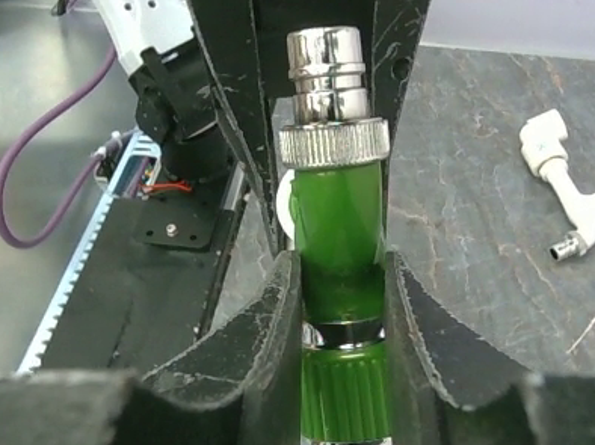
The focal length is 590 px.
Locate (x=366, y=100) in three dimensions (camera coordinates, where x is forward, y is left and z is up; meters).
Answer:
(0.130, -0.015, 0.027)

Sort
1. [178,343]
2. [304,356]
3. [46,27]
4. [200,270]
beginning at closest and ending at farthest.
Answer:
[304,356] → [178,343] → [200,270] → [46,27]

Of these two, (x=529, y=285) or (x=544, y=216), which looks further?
(x=544, y=216)

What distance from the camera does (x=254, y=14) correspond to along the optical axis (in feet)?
0.70

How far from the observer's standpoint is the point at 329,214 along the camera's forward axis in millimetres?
132

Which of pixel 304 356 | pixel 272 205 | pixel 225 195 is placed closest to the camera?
pixel 304 356

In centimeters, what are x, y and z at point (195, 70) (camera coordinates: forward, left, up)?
(48.1, 8.2, 12.4)

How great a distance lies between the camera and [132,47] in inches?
18.44

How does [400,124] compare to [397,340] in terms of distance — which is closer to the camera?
[397,340]

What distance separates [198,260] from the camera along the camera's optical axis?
53.2cm

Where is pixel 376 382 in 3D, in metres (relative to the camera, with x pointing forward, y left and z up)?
(0.075, -0.010, -0.020)

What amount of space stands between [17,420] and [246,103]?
7.58 inches

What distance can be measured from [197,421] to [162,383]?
0.04 m

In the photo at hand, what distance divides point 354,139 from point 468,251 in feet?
1.41

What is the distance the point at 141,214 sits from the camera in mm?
559

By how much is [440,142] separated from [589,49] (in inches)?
12.84

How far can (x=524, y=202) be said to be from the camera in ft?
1.82

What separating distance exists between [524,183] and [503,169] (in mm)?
26

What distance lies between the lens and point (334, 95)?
126 mm

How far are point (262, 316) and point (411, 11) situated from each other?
140 mm

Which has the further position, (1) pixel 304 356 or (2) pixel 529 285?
(2) pixel 529 285

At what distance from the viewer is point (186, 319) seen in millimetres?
498

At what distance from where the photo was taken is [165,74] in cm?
47.0
